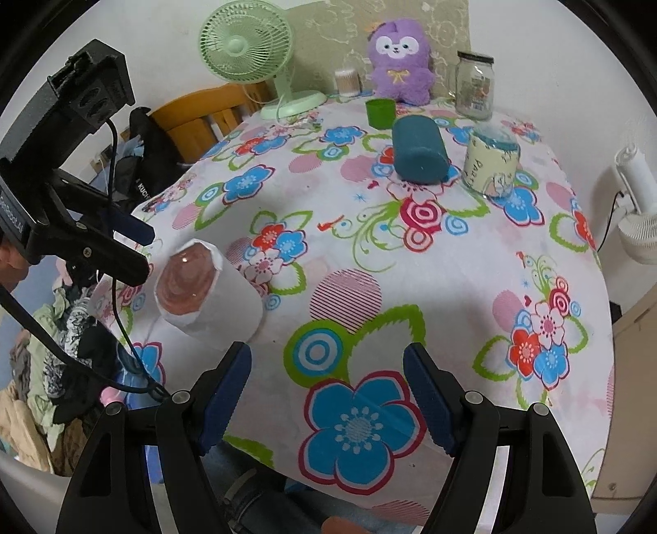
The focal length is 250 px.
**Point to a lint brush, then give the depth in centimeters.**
This image doesn't seem to have a lint brush in it.

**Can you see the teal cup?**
yes

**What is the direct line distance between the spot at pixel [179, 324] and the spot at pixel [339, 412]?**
around 13 centimetres

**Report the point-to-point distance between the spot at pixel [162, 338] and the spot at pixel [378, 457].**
around 23 centimetres

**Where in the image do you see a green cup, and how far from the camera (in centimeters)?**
[381, 112], 34 centimetres

